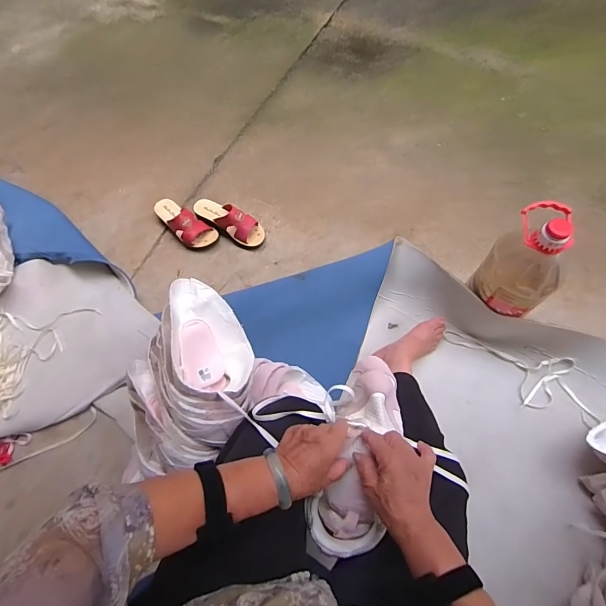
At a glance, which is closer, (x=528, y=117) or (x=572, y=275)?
(x=572, y=275)

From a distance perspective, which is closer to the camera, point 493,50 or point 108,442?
point 108,442

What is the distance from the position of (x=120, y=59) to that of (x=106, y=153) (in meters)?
0.557

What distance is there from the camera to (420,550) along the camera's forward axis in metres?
0.375

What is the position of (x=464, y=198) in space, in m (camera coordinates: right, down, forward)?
(0.471, -0.305, 1.107)

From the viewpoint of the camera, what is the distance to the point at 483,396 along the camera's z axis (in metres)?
0.911

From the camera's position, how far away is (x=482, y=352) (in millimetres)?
949

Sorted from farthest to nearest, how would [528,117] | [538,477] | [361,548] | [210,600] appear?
[528,117]
[538,477]
[361,548]
[210,600]

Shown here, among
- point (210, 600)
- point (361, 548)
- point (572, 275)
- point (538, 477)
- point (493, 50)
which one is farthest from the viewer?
point (493, 50)

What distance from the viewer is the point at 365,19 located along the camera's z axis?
1.621 metres

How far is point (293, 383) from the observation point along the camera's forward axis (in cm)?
82.8

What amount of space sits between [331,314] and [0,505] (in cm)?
84.8

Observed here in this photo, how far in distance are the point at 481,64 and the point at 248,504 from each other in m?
1.700

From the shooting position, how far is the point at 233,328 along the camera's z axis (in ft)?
2.351

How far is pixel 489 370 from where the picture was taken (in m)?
0.933

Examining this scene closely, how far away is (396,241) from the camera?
99.5cm

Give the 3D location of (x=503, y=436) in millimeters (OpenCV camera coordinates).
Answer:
(460, 308, 870)

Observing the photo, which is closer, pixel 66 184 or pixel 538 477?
pixel 538 477

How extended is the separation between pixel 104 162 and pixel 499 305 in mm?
1274

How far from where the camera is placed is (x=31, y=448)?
2.838 feet

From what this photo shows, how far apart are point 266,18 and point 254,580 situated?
1933 mm

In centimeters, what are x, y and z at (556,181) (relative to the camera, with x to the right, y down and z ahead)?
(81.9, -39.5, 122.6)

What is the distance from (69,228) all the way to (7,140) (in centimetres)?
57.6
